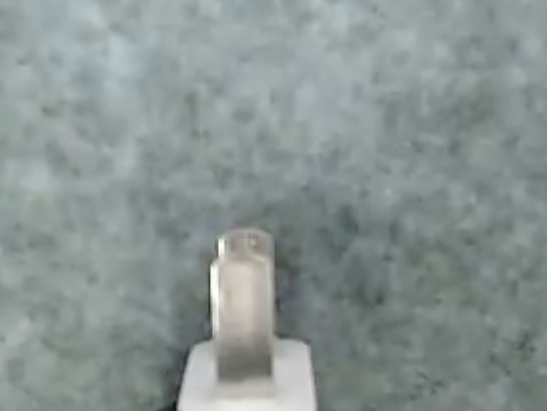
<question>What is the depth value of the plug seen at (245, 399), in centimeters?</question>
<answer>That's 10.8 cm.</answer>
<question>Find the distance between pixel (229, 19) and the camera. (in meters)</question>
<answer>Maybe 0.105 m.</answer>
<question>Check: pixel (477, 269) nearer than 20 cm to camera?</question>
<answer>yes</answer>
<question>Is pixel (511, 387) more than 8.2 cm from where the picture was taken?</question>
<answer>yes</answer>
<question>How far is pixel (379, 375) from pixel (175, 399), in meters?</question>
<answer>Approximately 0.027 m.</answer>
